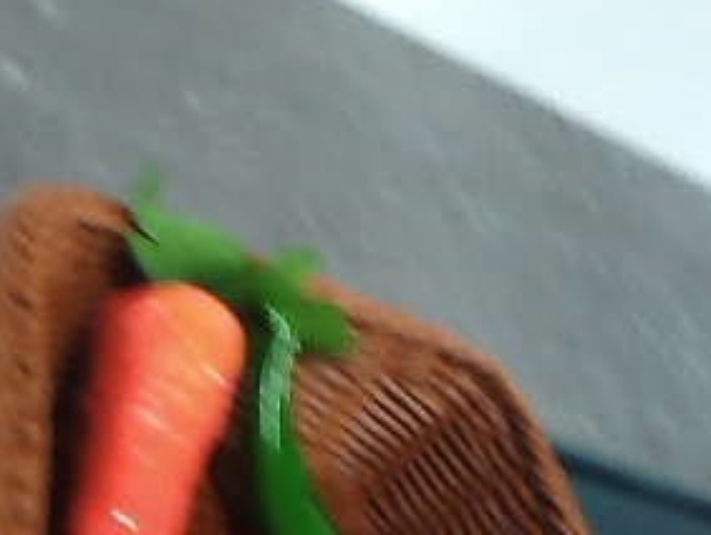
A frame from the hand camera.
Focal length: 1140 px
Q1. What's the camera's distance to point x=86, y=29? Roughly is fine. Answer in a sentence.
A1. The range from the camera to point x=86, y=29 is 55 cm.

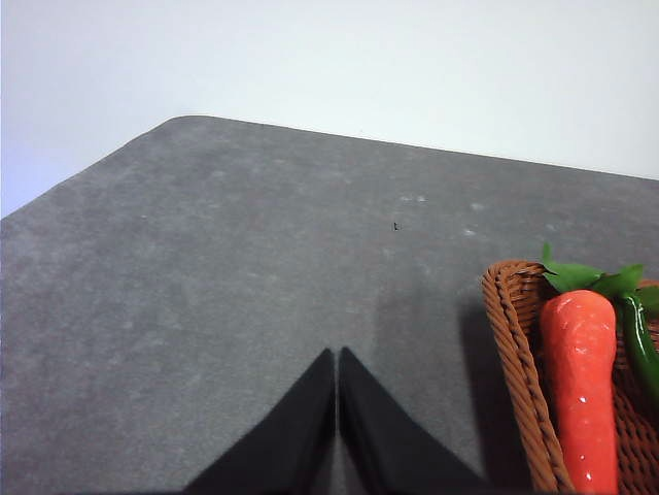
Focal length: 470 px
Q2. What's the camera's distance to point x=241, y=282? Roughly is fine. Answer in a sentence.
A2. The range from the camera to point x=241, y=282 is 37 cm.

